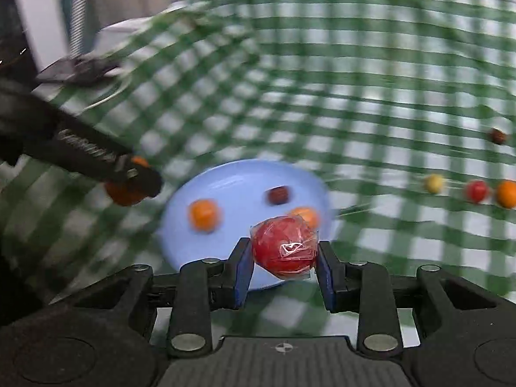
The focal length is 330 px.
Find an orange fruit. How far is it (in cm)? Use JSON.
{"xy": [510, 192], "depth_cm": 35.4}
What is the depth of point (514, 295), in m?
0.261
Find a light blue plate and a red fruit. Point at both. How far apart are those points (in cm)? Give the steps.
Light blue plate: at (238, 184), depth ≈ 43.2 cm
Red fruit: at (476, 190), depth ≈ 36.7 cm
Gap across the image ≈ 30.7 cm
Depth gap = 43.2 - 36.7 = 6.5 cm
Total distance = sqrt(gap across the image^2 + depth gap^2) = sqrt(30.7^2 + 6.5^2) = 31.4 cm
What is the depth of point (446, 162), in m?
0.440
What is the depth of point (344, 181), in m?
0.432
